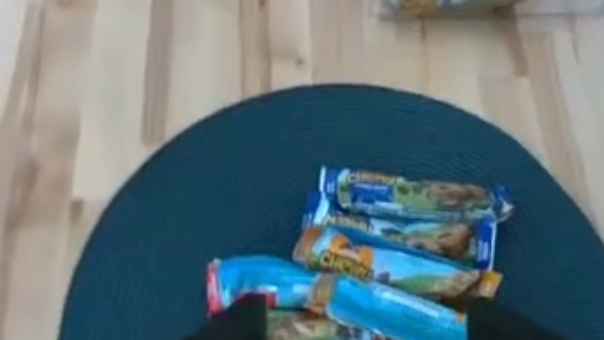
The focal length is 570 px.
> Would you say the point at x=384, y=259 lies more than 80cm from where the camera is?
no
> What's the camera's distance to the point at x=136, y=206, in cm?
39.8
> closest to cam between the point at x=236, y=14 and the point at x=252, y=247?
point at x=252, y=247
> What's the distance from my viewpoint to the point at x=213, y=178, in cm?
41.1
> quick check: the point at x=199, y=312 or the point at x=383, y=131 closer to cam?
point at x=199, y=312
